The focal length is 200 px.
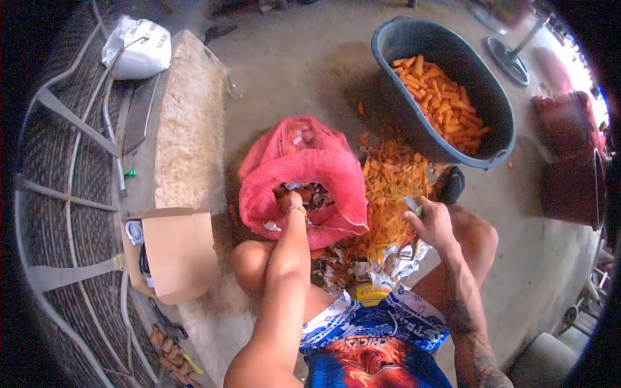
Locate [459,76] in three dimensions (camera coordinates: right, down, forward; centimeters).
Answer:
(69.6, -62.5, 63.2)

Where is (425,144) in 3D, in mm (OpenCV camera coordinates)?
(479, -264, 765)

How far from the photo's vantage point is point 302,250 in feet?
1.469

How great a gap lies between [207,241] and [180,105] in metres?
0.635

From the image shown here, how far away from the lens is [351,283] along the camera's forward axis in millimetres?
807

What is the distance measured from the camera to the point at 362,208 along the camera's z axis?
61.3cm

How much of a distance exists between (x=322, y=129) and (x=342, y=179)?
0.641 ft

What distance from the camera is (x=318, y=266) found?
0.855m

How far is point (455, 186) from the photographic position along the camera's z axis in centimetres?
72.9

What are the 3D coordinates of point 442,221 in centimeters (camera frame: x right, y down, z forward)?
(25.4, 3.6, 34.5)

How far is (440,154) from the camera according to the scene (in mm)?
752

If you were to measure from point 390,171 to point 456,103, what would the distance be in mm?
486

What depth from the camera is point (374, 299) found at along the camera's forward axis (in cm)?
59.0

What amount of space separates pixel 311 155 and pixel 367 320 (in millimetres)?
504

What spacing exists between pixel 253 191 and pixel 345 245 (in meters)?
0.421

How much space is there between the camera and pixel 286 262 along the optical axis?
1.270ft

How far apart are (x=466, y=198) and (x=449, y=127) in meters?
0.399

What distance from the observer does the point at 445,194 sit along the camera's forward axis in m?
0.745
